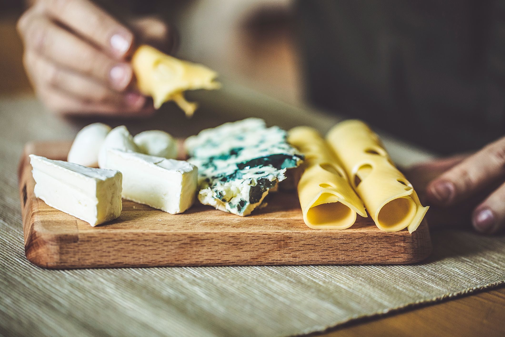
Give an estimate of the overall length of the wooden cutting board at [200, 235]. I need it in mm. A rough figure will do.
234 mm
What's the biggest dimension of the white soft cheese ball at [157, 144] (mm)? A rough figure will do.
30 mm
Give your best guess for how wide the blue cheese chunk at [240, 163] is. I need it in mm. A rough figure will do.
63 mm
The yellow cheese at [376, 177]: how wide (mm)? A rough figure will do.
28 mm
